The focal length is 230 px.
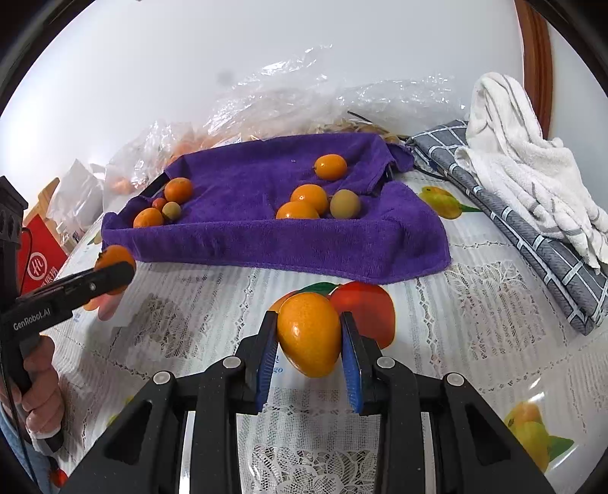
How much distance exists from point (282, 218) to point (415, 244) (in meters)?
0.094

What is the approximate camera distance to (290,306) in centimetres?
10.6

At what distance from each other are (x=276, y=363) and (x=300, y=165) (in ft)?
0.804

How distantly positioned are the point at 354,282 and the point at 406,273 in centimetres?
3.8

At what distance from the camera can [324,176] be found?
24.6 centimetres

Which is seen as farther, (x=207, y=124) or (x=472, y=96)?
(x=207, y=124)

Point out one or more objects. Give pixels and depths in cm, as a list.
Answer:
- oval kumquat [309, 334]: 9.5 cm
- table [475, 342]: 11.3 cm

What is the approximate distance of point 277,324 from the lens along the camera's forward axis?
0.105m

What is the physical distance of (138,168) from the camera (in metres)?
0.338

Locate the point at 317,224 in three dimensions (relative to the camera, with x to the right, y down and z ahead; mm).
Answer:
(6, -22, 152)

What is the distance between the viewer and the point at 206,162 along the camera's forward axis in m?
0.333

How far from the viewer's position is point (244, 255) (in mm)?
178

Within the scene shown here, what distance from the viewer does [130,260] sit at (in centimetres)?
14.5

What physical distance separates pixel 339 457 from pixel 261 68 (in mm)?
515

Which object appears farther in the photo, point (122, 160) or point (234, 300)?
point (122, 160)

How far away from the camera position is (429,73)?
290 millimetres

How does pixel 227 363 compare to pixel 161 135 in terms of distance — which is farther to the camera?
pixel 161 135

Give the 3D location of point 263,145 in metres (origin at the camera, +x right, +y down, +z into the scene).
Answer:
(-0.066, -0.166, 0.310)
